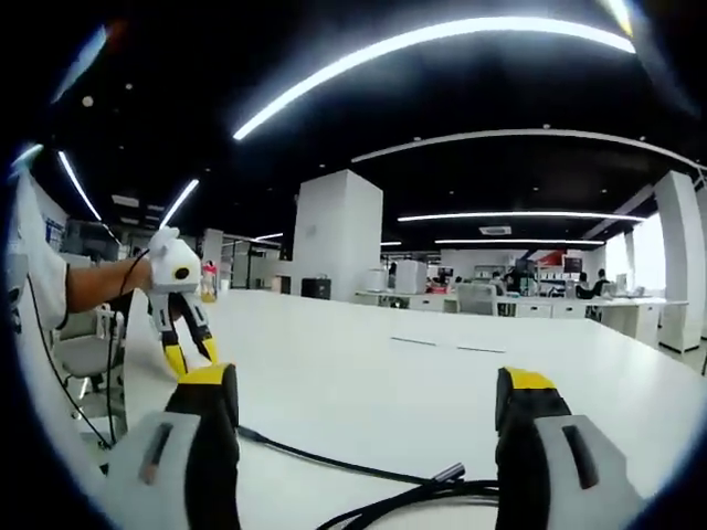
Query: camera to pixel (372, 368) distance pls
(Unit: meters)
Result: 0.375 m
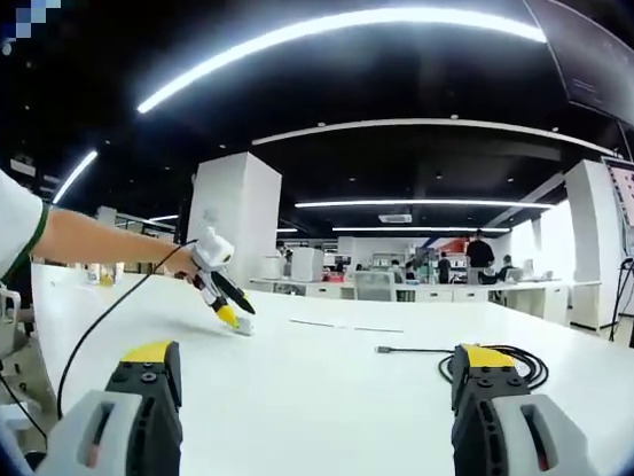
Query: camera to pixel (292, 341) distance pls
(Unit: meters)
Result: 0.443 m
